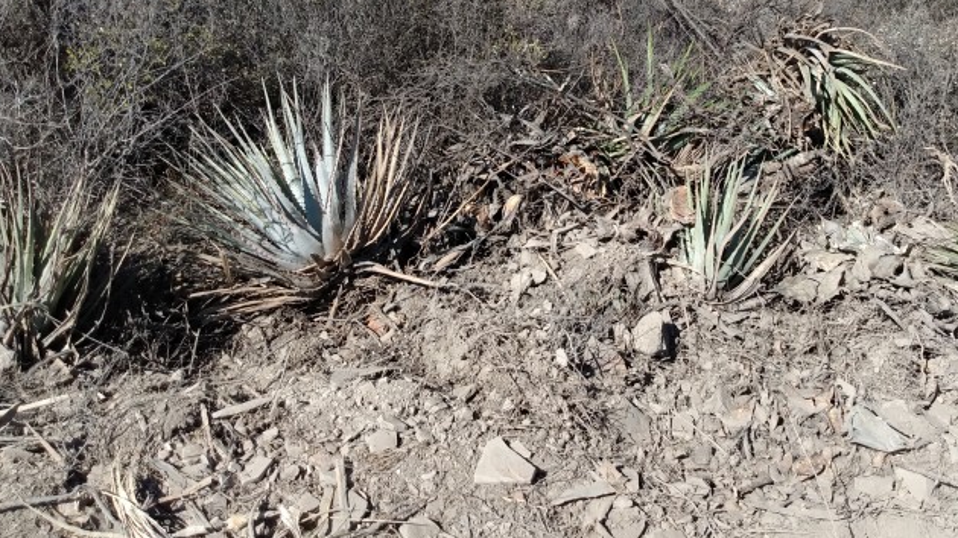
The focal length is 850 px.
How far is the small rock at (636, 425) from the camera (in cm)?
366.4
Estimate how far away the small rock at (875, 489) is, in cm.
349.6
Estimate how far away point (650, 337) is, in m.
3.953
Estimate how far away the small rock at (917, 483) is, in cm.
350.2
